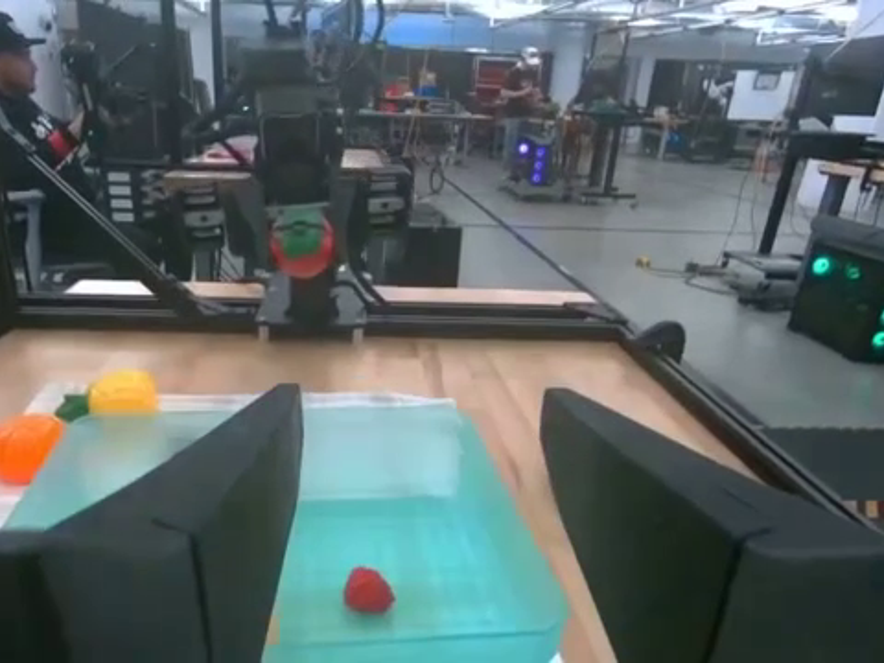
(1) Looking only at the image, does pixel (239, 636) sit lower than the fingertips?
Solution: yes
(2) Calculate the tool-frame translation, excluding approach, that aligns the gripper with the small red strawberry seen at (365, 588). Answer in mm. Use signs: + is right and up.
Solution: (-11, -184)
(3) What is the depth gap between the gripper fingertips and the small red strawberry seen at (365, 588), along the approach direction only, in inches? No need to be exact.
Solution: 6
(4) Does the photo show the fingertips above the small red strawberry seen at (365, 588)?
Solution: yes
